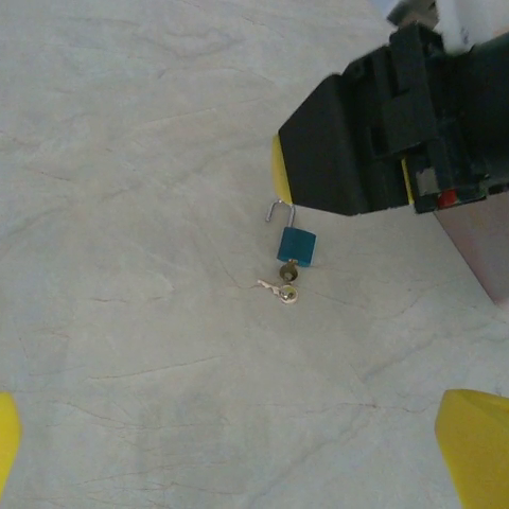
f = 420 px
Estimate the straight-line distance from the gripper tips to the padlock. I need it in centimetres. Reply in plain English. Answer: The padlock lies roughly 22.0 centimeters from the fingertips.
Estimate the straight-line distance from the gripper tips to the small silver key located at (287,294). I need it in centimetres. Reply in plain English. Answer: The small silver key located at (287,294) lies roughly 21.4 centimeters from the fingertips.
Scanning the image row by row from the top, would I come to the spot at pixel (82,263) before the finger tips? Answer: Yes.
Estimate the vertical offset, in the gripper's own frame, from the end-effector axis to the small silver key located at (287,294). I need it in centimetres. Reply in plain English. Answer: The up/down move of the end effector in its own frame that lines it up with the small silver key located at (287,294) is 8.5 centimeters down.
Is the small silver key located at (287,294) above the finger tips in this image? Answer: Yes.
